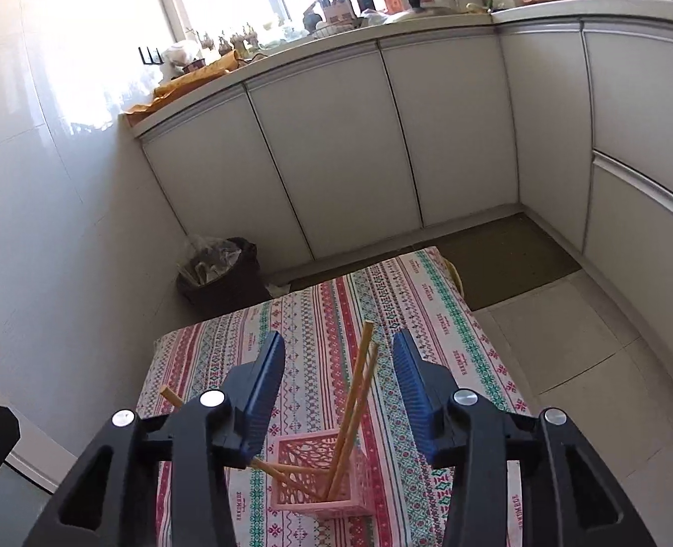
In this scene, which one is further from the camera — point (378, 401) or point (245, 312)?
point (245, 312)

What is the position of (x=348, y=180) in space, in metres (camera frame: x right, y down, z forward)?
(0.037, -0.290, 0.937)

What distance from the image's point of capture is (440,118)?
32.68 inches

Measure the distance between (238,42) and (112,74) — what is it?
2.219 ft

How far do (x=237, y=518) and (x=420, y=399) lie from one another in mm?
360

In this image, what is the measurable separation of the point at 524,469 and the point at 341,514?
0.861 feet

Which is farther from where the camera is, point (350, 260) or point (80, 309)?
point (350, 260)

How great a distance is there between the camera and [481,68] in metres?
0.73

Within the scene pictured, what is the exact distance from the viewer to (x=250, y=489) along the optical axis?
0.31 m

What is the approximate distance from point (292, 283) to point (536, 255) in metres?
0.88

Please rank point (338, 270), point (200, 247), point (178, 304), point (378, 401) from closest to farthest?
1. point (378, 401)
2. point (178, 304)
3. point (200, 247)
4. point (338, 270)

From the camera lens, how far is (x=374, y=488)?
28.0 cm

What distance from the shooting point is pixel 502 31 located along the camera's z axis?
0.62 metres

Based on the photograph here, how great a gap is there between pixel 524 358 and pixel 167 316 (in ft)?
3.15

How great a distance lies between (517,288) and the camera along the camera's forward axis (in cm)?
81.4

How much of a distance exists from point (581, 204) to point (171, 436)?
944mm

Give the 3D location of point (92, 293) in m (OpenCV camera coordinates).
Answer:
(-0.542, 0.049, 0.532)

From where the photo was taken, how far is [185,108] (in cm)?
75.5

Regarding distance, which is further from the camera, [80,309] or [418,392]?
[80,309]

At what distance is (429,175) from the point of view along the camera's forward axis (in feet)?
3.10

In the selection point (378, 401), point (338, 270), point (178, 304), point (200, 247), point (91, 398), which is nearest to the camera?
point (378, 401)

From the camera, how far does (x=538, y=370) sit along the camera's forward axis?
0.60m

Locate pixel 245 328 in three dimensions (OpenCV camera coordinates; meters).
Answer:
(-0.168, 0.101, 0.548)
